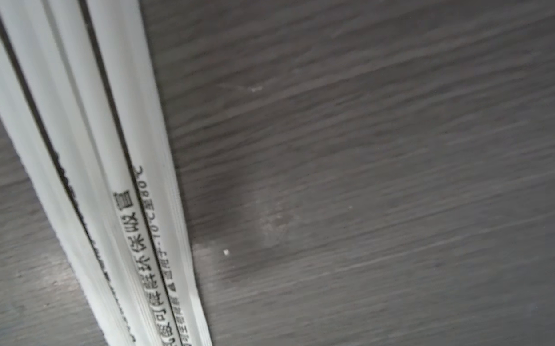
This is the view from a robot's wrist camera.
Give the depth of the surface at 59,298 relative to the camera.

9.6 cm.

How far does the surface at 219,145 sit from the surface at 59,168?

5.2 cm.

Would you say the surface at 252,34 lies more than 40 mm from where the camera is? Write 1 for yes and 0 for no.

1

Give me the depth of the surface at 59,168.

8.2 cm.

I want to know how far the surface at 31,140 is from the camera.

7.6 cm.

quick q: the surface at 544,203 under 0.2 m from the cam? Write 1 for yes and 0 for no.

1

